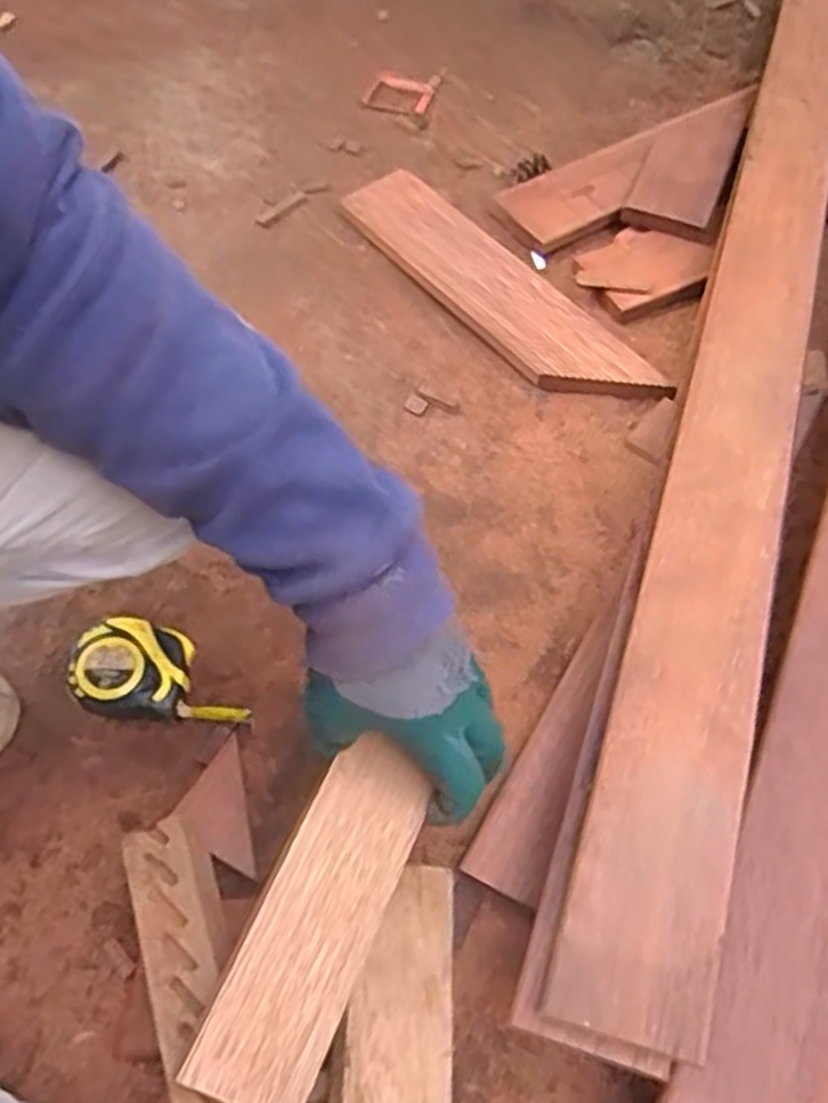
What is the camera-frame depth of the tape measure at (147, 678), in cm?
61.1
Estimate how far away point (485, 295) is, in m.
0.82
